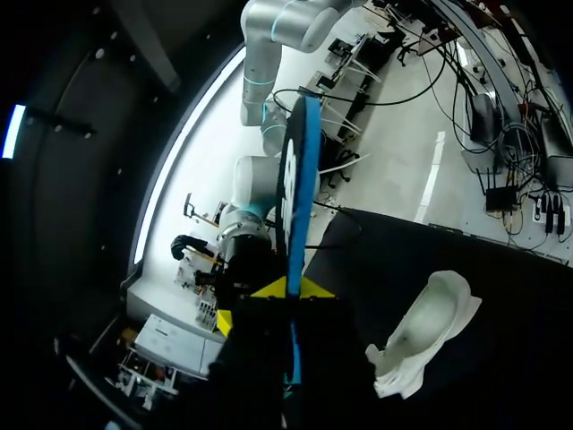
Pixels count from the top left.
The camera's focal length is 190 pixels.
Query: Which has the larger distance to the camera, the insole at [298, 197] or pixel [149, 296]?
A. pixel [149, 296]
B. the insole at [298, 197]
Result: A
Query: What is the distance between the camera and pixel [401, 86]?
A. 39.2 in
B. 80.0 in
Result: B
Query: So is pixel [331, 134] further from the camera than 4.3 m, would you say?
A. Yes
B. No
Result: B
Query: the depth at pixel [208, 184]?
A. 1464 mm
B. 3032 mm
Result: B
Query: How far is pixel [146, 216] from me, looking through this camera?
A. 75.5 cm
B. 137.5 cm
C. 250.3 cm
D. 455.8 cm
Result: C
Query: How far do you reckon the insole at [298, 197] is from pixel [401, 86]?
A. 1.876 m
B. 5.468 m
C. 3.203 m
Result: C
